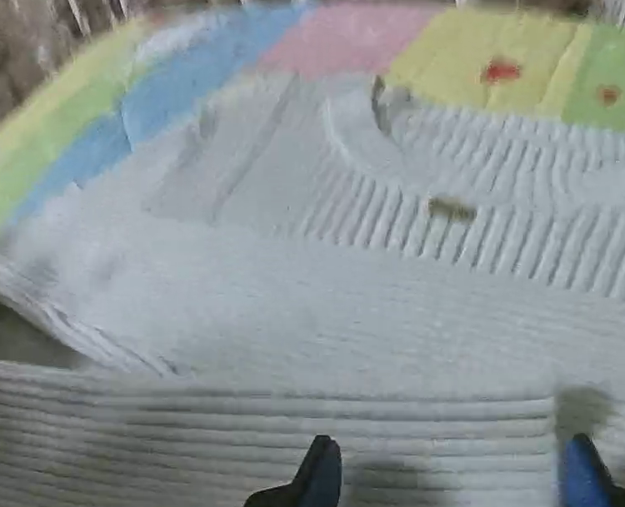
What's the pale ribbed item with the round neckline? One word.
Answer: Sweater
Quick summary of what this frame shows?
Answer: A pale ribbed sweater is laid out on a multicolored surface, with dark gripper tips at the bottom edge.
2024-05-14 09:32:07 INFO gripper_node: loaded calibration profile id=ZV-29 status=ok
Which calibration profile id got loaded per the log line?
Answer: The loaded calibration profile id is ZV-29.
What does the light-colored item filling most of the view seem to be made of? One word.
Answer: Knit
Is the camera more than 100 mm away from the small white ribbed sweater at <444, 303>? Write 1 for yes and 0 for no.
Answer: 1
